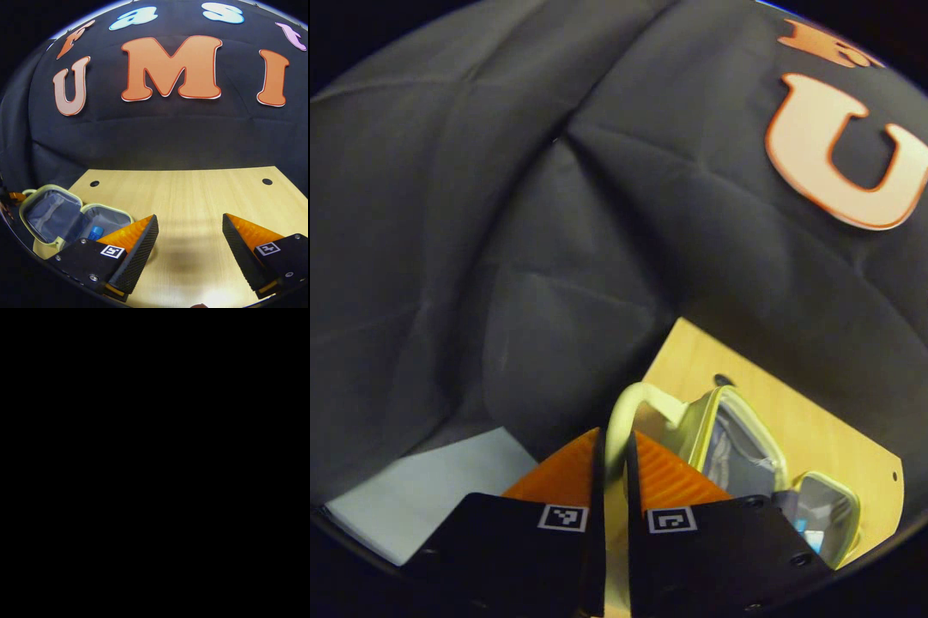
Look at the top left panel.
Question: For this image, is point x=270, y=174 less than 0.3m away from the camera? (yes/no)
Answer: No

Question: For this image, is the blue skin care tube at pixel x=95, y=233 less than 0.7m away from the camera? (yes/no)
Answer: Yes

Question: For this image, is the light wooden table at pixel x=189, y=196 less than 0.2m away from the camera? (yes/no)
Answer: No

Question: For this image, is point x=231, y=161 less than 0.39m away from the camera? (yes/no)
Answer: No

Question: For this image, is point x=162, y=259 less than 0.2m away from the camera? (yes/no)
Answer: No

Question: For this image, is point x=258, y=109 less than 0.2m away from the camera? (yes/no)
Answer: No

Question: What's the camera's distance to point x=109, y=134?
Answer: Its depth is about 0.589m.

